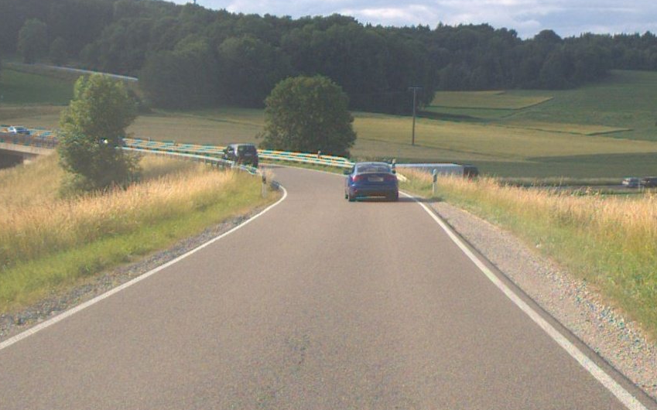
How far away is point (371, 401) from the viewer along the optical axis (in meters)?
8.36

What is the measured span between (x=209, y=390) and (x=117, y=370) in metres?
1.12

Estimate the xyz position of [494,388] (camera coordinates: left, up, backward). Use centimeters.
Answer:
(-118, -124, -884)

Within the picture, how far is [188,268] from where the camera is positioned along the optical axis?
754 inches

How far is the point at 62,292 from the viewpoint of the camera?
51.4ft

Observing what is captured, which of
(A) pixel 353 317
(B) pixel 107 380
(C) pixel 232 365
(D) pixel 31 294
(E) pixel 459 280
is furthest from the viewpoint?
(E) pixel 459 280

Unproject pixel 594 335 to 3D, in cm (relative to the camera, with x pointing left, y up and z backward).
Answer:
(-263, -123, -1226)

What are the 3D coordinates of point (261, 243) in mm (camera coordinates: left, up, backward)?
(1309, -726, -24914)

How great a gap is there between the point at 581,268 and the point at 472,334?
7.79 metres

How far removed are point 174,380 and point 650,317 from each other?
19.8ft

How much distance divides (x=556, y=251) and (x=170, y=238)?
7.90m

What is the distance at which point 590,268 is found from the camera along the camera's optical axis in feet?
62.3

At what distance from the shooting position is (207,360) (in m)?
10.1

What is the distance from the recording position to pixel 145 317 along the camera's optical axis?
13138 millimetres

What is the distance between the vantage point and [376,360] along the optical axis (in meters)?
10.2

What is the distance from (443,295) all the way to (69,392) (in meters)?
7.41

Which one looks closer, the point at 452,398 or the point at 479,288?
the point at 452,398

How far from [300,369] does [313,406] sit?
1459 mm

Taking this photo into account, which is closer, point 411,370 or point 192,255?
point 411,370

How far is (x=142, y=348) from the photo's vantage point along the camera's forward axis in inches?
427

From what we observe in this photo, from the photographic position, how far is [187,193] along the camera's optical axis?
37.5m

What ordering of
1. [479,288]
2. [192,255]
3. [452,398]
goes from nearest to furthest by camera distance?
[452,398] → [479,288] → [192,255]

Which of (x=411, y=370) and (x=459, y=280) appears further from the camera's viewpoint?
(x=459, y=280)
